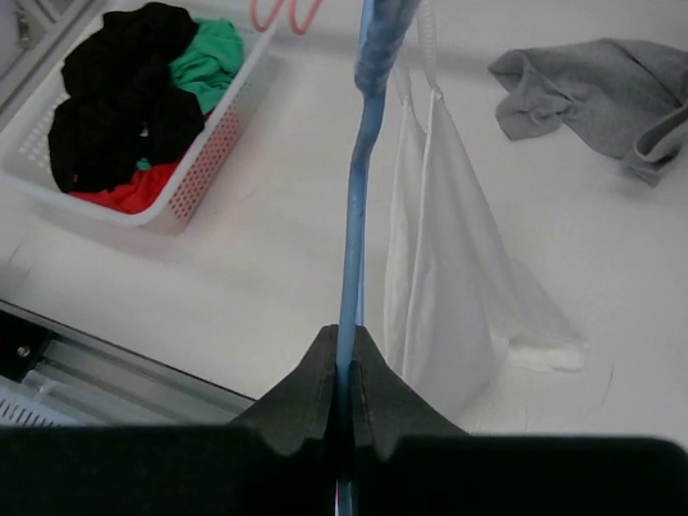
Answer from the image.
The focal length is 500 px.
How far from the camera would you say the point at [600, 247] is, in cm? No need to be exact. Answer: ~55 centimetres.
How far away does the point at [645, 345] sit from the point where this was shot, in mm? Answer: ~500 millimetres.
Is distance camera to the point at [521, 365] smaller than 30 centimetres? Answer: No.
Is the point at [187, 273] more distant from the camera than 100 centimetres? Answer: No.
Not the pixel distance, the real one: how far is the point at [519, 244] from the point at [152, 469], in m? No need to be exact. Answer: ~0.58 metres.
